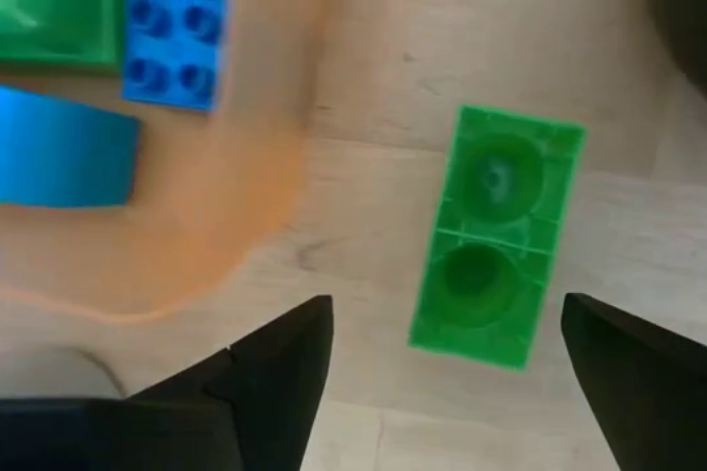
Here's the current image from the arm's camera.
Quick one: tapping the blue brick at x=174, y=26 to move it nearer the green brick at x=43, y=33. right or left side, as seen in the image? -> Right
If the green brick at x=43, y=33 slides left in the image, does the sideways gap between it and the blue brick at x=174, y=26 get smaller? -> No
